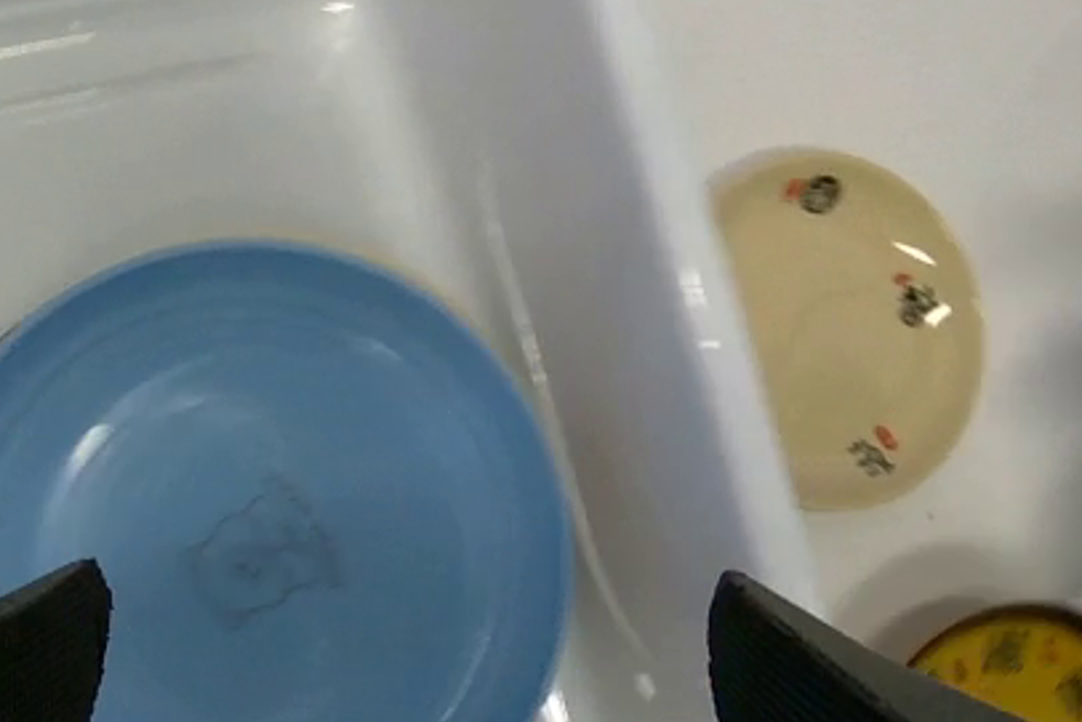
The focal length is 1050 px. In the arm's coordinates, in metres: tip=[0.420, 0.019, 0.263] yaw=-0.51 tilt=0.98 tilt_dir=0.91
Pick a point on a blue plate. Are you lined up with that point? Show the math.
Blue plate: pixel (238, 590)
Going straight down, the gripper lands at: (295, 566)
Offset right in the picture ≈ -0.018 m
Offset up in the picture ≈ -0.008 m
Picture right, in the arm's axes = (cos(yaw), sin(yaw)) = (cos(-0.51), sin(-0.51)) = (0.873, -0.488)
Picture up, in the arm's axes = (-sin(yaw), cos(yaw)) = (0.488, 0.873)
Move = offset right × picture right + offset up × picture up = -0.018 × (0.873, -0.488) + (-0.008) × (0.488, 0.873) = (-0.020, 0.002) m
Target = tip + move = (0.420, 0.019) + (-0.020, 0.002) = (0.400, 0.021) m
Distance to move = √((-0.020)² + 0.002²) = 0.02010 m
Lined up (within 0.02 m)? 0.02010 ≥ 0.02, so no
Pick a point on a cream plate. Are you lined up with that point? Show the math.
Cream plate: pixel (848, 326)
Going straight down, the gripper lands at: (295, 566)
Offset right in the picture ≈ 0.241 m
Offset up in the picture ≈ 0.105 m
Picture right, in the arm's axes = (cos(yaw), sin(yaw)) = (cos(-0.51), sin(-0.51)) = (0.873, -0.488)
Picture up, in the arm's axes = (-sin(yaw), cos(yaw)) = (0.488, 0.873)
Move = offset right × picture right + offset up × picture up = 0.241 × (0.873, -0.488) + 0.105 × (0.488, 0.873) = (0.262, -0.026) m
Target = tip + move = (0.420, 0.019) + (0.262, -0.026) = (0.682, -0.007) m
Distance to move = √(0.262² + (-0.026)²) = 0.263 m
Lined up (within 0.02 m)? 0.263 ≥ 0.02, so no
